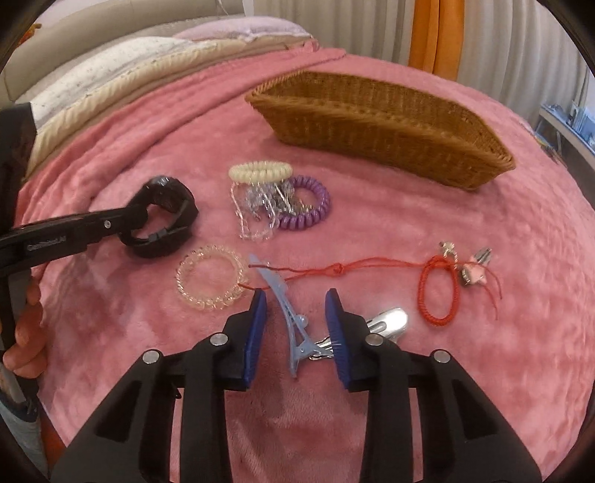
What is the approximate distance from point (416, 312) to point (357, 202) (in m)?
0.10

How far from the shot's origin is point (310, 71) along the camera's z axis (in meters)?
0.28

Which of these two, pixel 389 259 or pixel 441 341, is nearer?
pixel 441 341

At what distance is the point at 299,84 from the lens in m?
0.28

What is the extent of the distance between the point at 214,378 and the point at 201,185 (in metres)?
0.18

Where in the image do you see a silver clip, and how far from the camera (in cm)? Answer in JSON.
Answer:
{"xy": [386, 323], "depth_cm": 10.8}

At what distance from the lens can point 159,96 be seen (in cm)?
36.3

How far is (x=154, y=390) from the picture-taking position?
4.8 cm

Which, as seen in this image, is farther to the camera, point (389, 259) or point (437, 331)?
point (389, 259)

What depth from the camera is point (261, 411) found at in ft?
0.29

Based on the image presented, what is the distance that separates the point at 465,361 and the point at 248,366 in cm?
12.4

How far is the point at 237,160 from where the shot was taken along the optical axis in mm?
222

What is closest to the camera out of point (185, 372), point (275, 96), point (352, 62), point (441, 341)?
point (185, 372)

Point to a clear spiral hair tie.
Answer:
(182, 282)

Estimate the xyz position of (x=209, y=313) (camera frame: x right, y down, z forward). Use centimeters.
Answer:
(-5.1, 4.2, 12.3)

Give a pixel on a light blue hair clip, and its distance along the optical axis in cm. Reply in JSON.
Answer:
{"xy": [290, 323], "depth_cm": 11.8}

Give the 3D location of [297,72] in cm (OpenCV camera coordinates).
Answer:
(0.1, -25.3, 27.6)

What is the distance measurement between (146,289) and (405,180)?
237 mm

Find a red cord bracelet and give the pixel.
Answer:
(422,293)

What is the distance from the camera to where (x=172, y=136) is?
0.904 feet

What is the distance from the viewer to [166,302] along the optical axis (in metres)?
0.12

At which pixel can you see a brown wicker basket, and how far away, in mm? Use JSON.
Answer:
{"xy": [372, 123], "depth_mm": 163}
